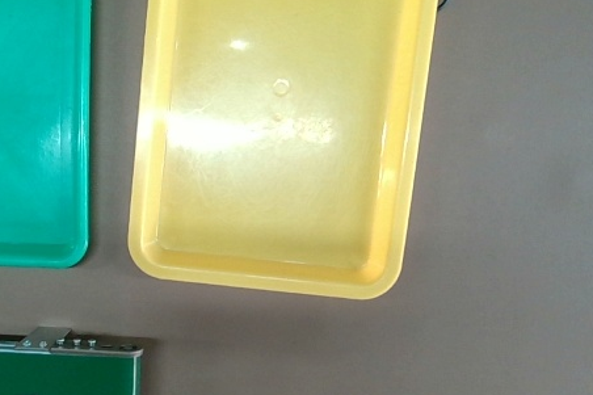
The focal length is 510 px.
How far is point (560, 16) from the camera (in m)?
0.49
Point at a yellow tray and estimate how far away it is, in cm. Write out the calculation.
Pixel: (290, 37)
Endpoints: (140, 96), (419, 123)
Apparent size = √((419 − 140)² + (123 − 96)²) = 280 px
True size ≈ 26.3 cm
Distance = focal length × true size ÷ apparent size = 510 × 26.3 ÷ 280 = 47.9 cm
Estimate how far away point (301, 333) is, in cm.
52.4
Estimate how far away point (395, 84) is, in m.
0.49
